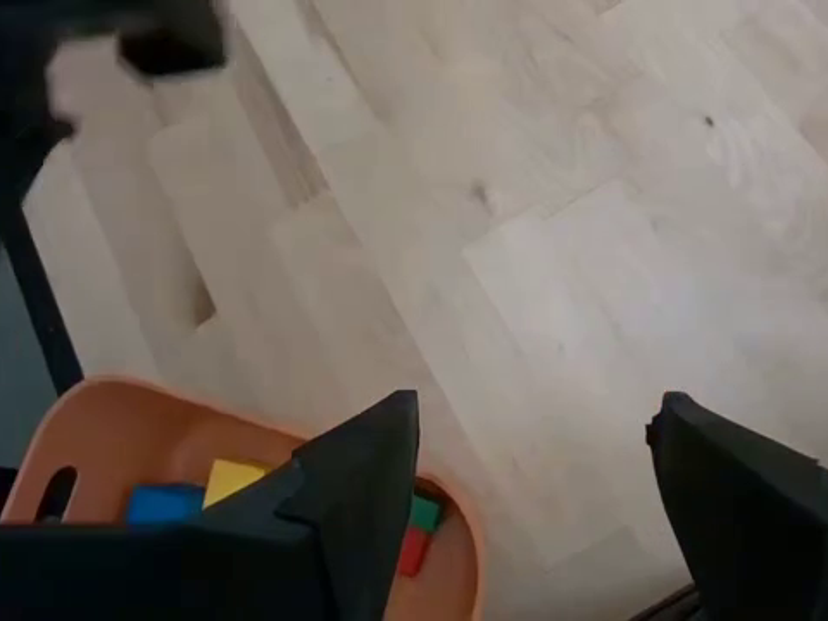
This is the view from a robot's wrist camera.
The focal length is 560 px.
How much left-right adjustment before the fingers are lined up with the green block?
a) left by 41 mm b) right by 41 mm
a) left by 41 mm
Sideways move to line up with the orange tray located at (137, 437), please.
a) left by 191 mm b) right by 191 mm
a) left by 191 mm
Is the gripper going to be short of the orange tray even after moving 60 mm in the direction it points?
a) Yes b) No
a) Yes
